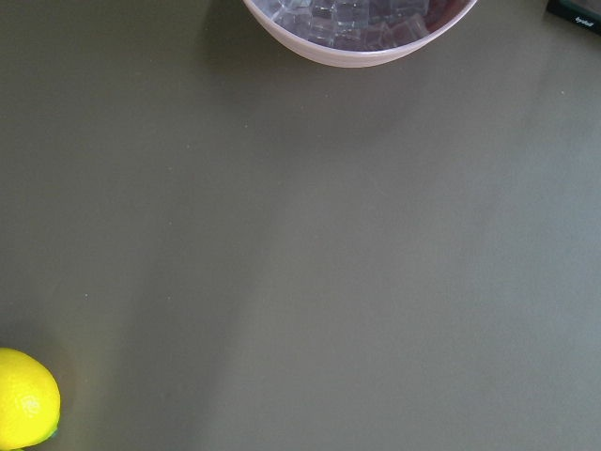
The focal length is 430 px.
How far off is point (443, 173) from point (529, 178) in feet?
0.249

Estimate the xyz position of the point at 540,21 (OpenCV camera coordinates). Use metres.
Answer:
(0.215, -0.183, 0.389)

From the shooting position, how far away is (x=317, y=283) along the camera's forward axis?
1.242 ft

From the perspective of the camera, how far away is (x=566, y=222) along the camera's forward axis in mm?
383

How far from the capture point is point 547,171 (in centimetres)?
38.4

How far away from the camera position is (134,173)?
38.0 centimetres

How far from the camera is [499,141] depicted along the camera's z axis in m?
0.384

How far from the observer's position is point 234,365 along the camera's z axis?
37.5 centimetres

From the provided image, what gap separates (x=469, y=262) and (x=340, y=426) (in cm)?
18.0

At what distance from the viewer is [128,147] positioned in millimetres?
380

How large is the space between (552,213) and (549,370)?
0.137m

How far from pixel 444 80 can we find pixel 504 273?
0.587ft

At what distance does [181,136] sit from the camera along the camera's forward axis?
38.1cm

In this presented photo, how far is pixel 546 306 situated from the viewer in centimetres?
38.0

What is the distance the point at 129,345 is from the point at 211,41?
0.903 feet

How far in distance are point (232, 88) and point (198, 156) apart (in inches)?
2.63

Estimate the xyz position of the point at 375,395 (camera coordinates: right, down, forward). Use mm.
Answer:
(64, 148, 375)

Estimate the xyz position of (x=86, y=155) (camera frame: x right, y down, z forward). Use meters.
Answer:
(-0.188, -0.060, 0.380)
